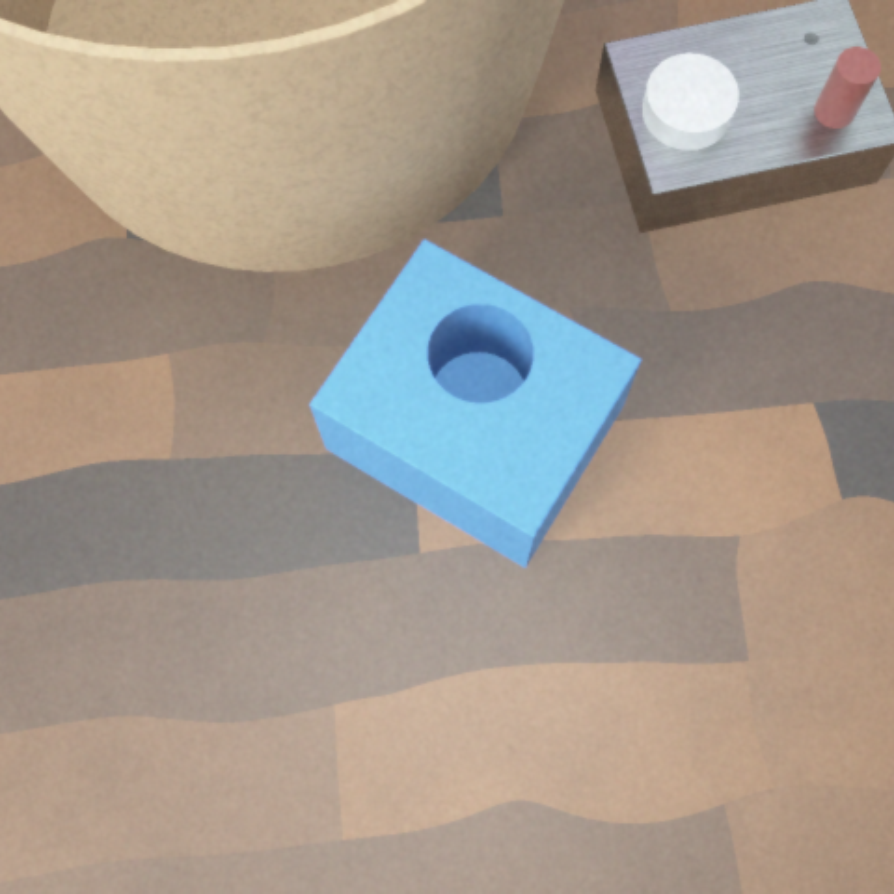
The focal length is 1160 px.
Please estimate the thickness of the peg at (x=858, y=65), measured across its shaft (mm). ~15 mm
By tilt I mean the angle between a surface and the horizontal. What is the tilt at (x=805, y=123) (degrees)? ~1°
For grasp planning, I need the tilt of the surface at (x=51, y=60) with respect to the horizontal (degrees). ~86°
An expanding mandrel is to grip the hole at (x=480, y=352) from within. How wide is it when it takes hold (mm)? ~33 mm
